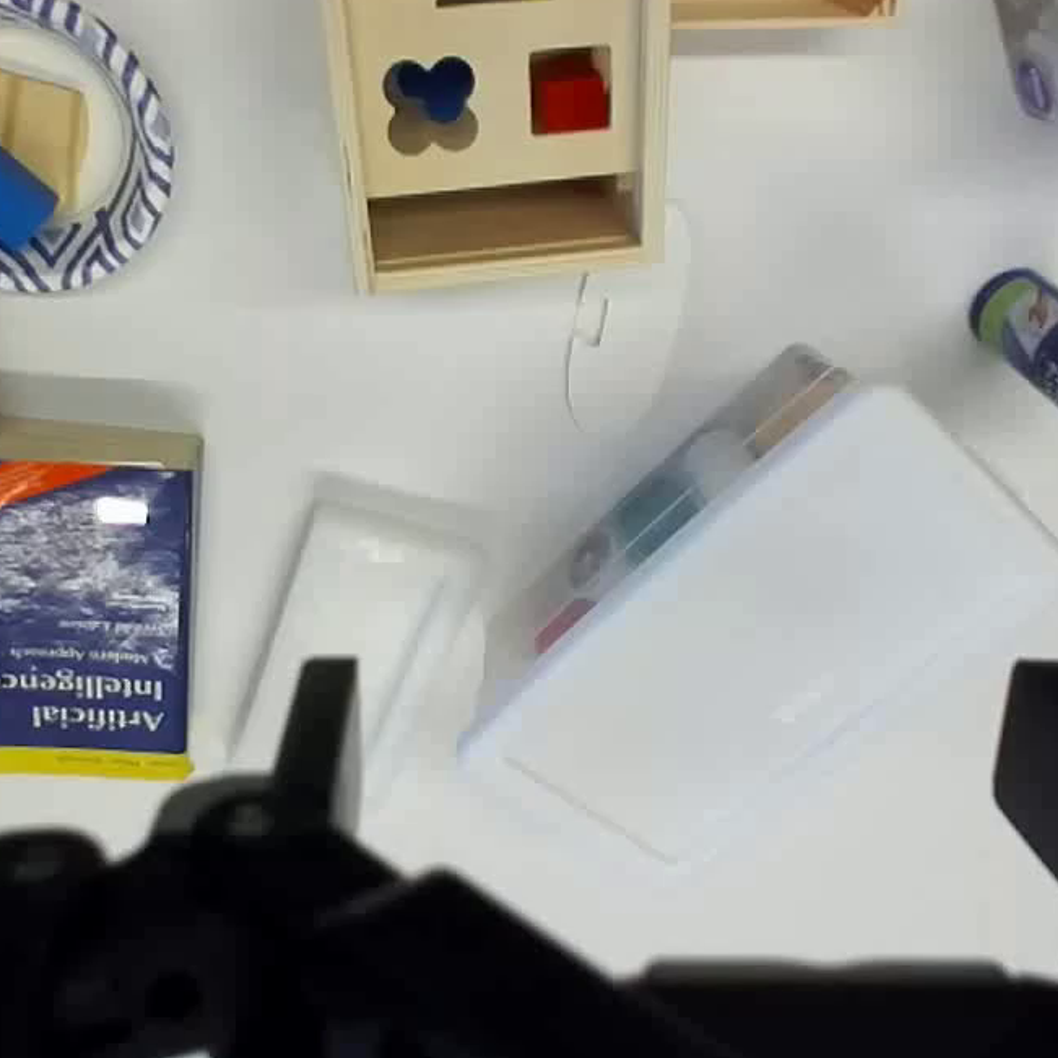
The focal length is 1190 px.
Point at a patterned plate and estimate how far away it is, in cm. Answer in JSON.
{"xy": [148, 138], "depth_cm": 59.6}
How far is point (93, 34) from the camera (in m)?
0.566
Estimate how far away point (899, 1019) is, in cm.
9.2
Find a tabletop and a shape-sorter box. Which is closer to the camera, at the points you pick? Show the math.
Tabletop: pixel (290, 358), depth ~ 70.0 cm
Shape-sorter box: pixel (542, 166), depth ~ 51.7 cm
Compare the depths: 51.7 < 70.0
Answer: shape-sorter box
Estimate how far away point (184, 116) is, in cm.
62.1
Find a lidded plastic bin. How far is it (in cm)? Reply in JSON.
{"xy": [767, 628], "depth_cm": 63.4}
